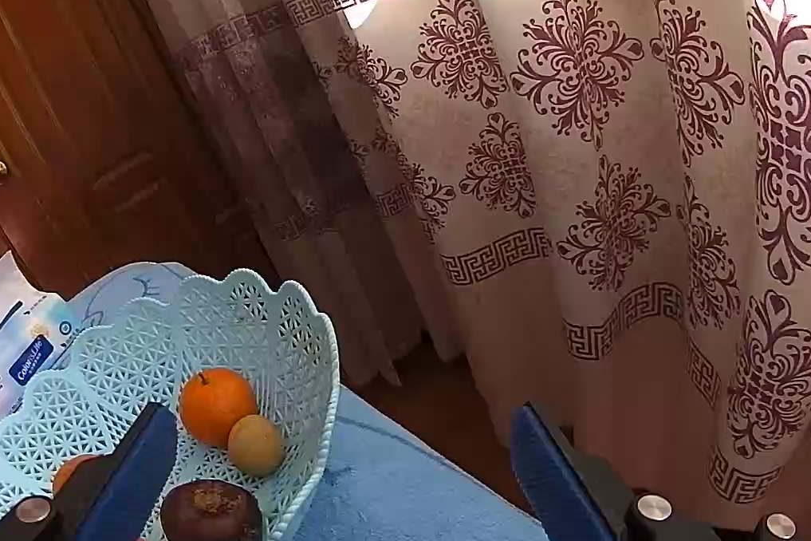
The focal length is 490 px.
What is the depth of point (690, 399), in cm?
40.5
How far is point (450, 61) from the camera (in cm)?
52.8
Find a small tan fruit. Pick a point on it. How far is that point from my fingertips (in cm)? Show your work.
Where the fingertips would meet: at (343, 413), depth ~ 12.9 cm
Small tan fruit: at (253, 448), depth ~ 20.3 cm
Ahead = object depth - fingertip depth = 20.3 - 12.9 = 7.4 cm
Right of the fingertips ~ -3.8 cm
Down from the fingertips ~ 3.8 cm
Straight-line distance = sqrt(ahead**2 + right**2 + down**2) = sqrt(7.4**2 + (-3.8)**2 + 3.8**2) = 9.1 cm
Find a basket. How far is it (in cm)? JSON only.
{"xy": [253, 329], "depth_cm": 25.8}
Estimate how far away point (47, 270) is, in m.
1.214
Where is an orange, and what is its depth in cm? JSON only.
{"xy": [218, 398], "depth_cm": 22.3}
